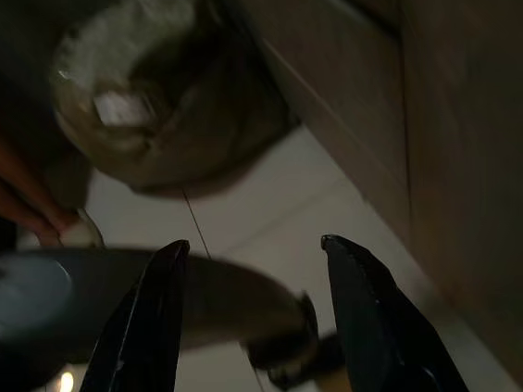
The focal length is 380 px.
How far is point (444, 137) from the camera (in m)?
0.325
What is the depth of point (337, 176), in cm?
88.4
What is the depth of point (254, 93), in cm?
93.0
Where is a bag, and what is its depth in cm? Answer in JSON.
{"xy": [166, 99], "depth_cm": 80.0}
